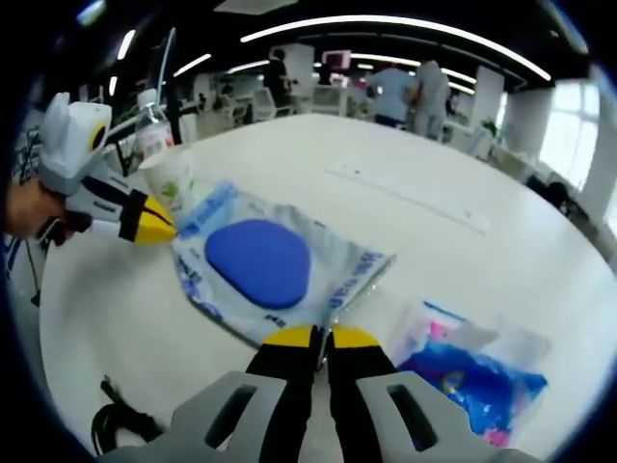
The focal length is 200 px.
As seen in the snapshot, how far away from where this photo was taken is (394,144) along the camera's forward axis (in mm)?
515

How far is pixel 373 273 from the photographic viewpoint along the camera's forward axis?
131 millimetres

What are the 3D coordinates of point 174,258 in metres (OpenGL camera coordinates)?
(-0.140, -0.022, -0.164)

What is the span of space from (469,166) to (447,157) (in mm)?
80

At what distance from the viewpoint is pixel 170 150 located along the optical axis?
20.6cm

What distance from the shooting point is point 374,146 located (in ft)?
1.549

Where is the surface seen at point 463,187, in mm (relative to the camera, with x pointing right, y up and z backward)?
(301, 98, -337)

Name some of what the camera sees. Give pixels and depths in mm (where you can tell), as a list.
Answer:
- paper cup [174, 178]: 186 mm
- flat white strip [405, 193]: 288 mm
- plastic bottle [150, 135]
- blue oval lid [258, 261]: 165 mm
- coiled black cable [115, 424]
- blue pouch [471, 371]

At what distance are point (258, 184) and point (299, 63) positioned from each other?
4.994 metres

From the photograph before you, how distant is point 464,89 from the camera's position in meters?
2.977

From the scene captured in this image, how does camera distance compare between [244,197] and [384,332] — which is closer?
[384,332]

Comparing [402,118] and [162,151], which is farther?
[402,118]

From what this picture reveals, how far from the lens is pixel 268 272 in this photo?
156 mm

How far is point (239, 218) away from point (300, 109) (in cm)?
314.4

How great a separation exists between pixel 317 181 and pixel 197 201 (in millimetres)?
176

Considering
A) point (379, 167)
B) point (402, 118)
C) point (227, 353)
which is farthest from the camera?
point (402, 118)

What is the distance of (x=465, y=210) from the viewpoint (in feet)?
0.873

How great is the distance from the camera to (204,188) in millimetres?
275
